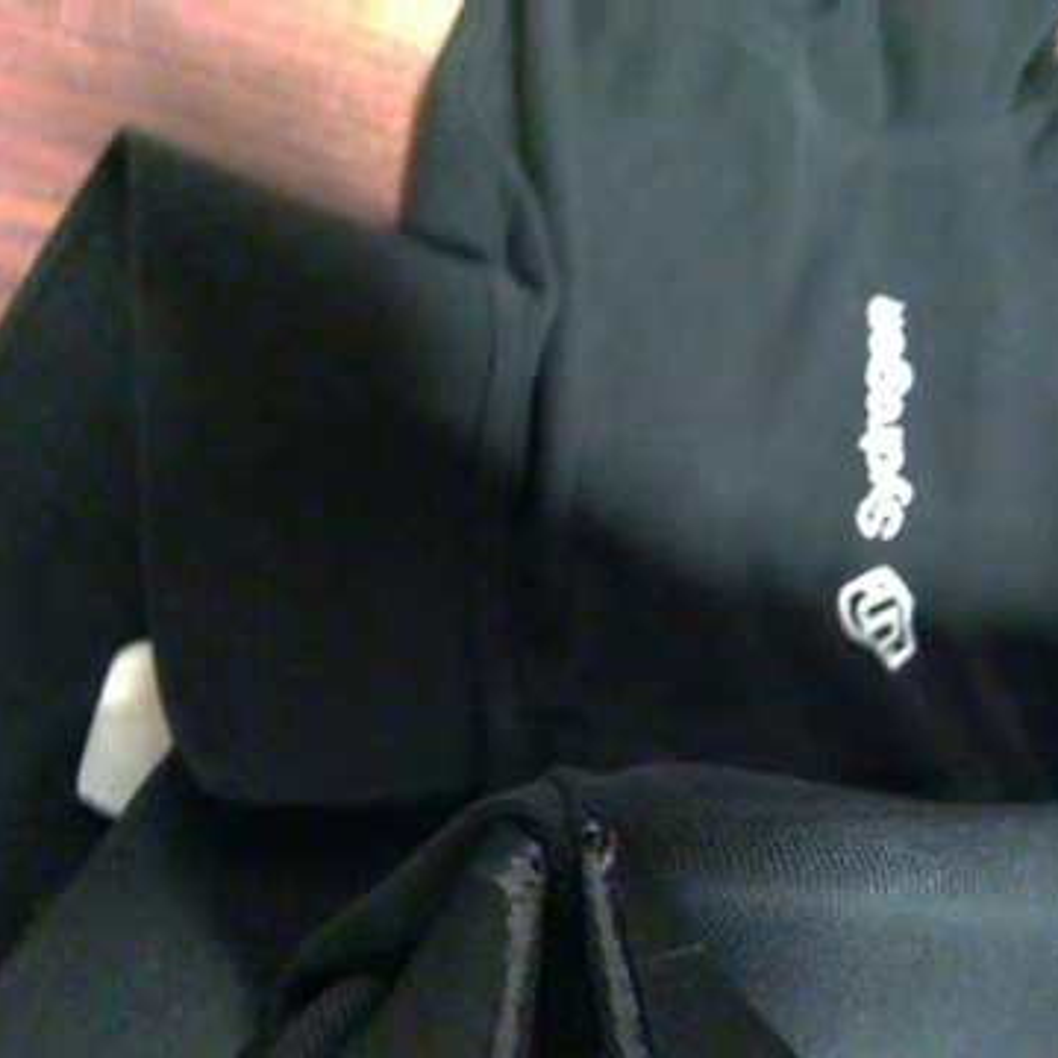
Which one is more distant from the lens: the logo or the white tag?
the logo
